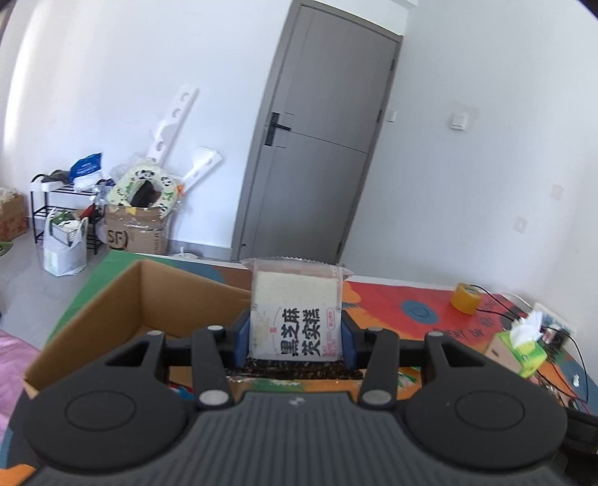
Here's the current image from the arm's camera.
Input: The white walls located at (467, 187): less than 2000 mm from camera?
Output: Yes
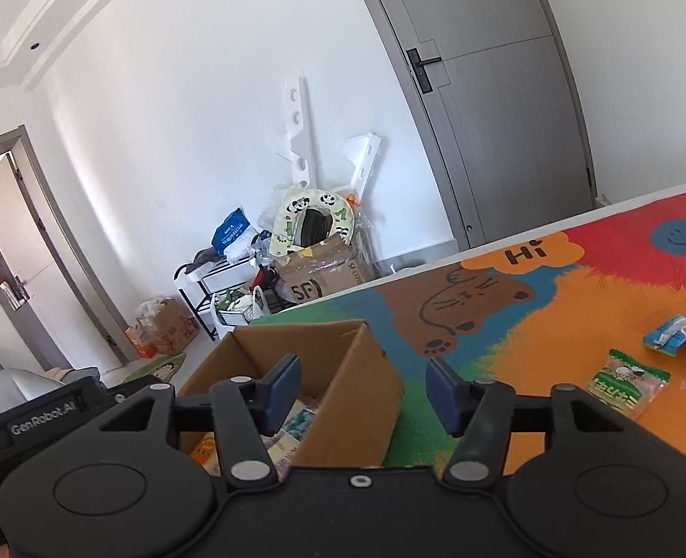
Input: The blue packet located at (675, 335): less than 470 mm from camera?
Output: Yes
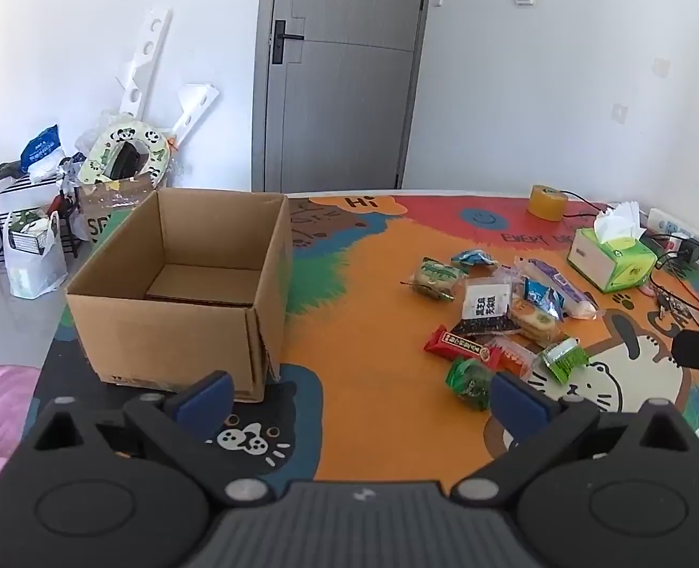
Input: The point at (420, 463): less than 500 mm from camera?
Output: Yes
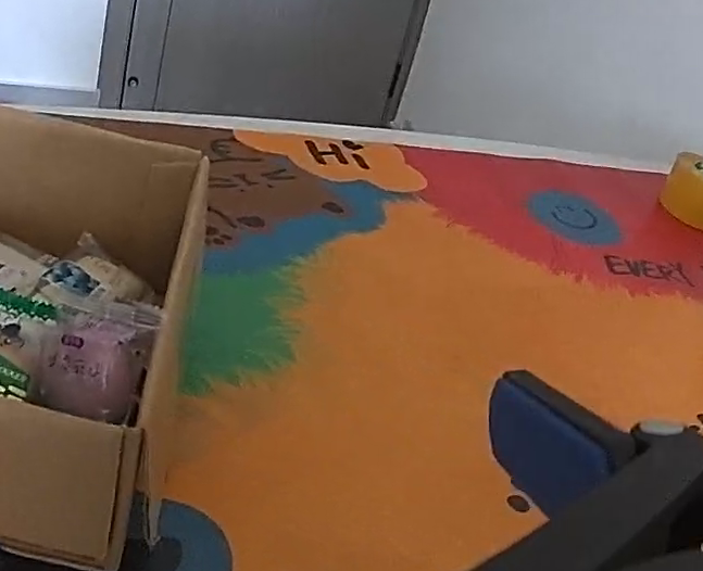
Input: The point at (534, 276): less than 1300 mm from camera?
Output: Yes
